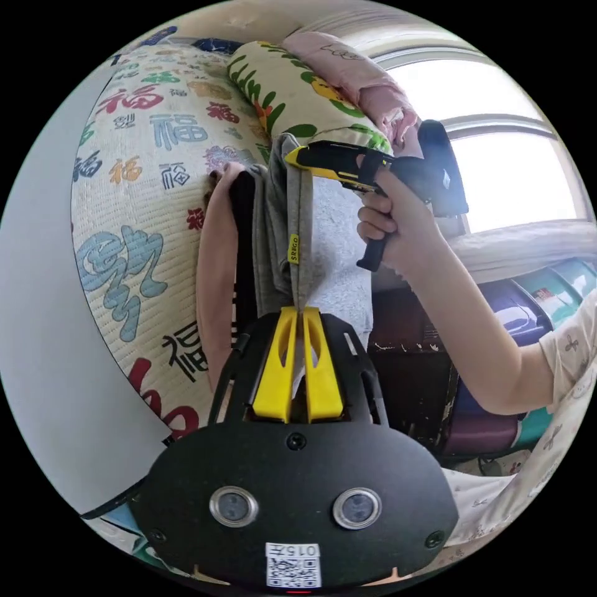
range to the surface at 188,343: 304 millimeters
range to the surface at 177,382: 273 millimeters
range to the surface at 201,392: 303 millimeters
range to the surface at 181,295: 309 millimeters
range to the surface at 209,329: 319 millimeters
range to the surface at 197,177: 344 millimeters
